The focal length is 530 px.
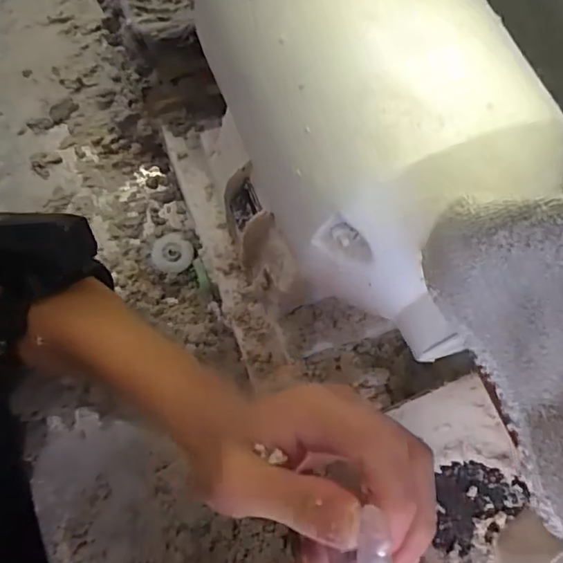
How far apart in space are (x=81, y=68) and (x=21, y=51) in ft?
0.21

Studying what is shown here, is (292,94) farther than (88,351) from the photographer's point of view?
No

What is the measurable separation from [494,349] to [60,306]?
0.819 feet

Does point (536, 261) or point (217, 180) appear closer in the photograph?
point (536, 261)

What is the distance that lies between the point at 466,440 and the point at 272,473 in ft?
0.55

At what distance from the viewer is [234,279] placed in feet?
1.21

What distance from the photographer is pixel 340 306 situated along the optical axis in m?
0.33

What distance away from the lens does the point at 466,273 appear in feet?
0.49

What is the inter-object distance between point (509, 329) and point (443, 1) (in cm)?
13.7

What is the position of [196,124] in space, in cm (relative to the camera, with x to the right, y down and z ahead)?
(-6.7, -12.3, 41.4)

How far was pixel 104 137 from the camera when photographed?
0.47 metres

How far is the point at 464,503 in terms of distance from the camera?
0.32 m

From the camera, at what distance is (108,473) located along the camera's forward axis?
38.1cm

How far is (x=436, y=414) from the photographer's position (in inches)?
12.58

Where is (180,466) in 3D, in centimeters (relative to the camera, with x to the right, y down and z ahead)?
(-7.1, 13.1, 37.5)

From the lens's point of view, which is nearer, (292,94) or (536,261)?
(536,261)

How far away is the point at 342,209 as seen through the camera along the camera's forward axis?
7.79 inches

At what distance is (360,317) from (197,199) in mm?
150

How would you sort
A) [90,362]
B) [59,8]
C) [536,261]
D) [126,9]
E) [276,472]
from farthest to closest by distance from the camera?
[59,8], [126,9], [90,362], [276,472], [536,261]

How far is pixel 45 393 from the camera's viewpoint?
15.80 inches

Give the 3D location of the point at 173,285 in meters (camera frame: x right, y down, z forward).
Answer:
(-0.086, 0.004, 0.420)

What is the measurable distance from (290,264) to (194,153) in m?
0.16

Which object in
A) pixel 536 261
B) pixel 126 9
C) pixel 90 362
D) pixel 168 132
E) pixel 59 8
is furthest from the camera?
pixel 59 8
